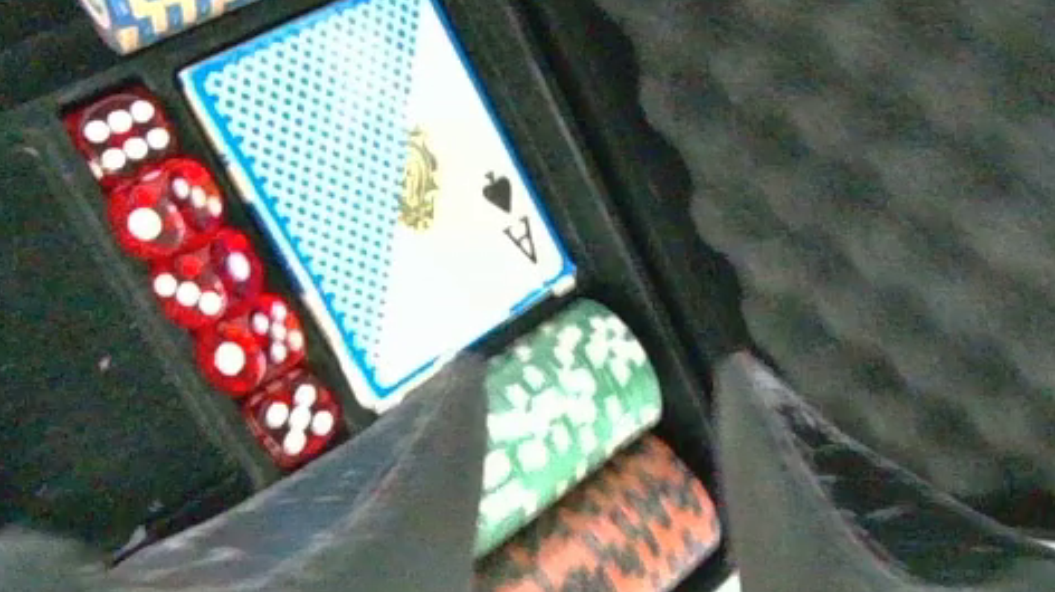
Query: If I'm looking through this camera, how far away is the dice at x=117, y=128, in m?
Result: Its depth is about 0.205 m.
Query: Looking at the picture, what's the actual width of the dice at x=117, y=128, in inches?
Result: Approximately 0.8 in.
